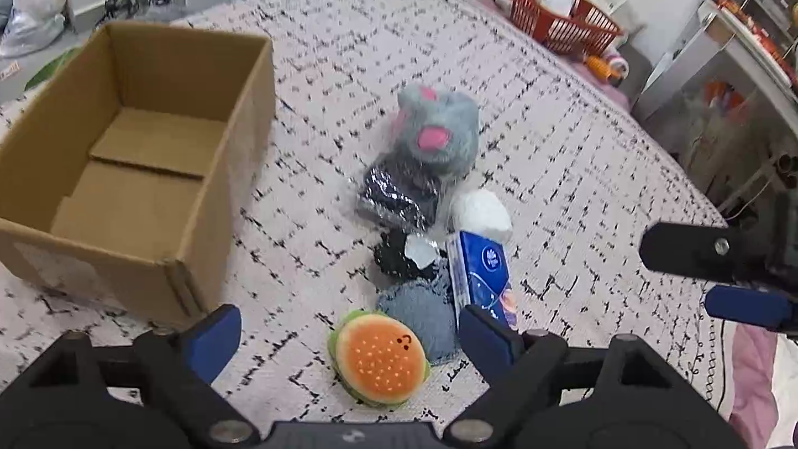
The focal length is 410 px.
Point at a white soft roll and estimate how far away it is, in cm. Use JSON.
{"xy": [477, 211], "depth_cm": 29.7}
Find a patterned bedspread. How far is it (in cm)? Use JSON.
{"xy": [581, 181], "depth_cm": 39.0}
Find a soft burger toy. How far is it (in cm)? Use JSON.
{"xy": [378, 359], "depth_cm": 22.4}
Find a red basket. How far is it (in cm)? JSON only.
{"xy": [587, 31], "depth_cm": 55.2}
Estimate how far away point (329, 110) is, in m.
0.38
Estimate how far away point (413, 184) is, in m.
0.30
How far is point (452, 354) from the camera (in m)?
0.26
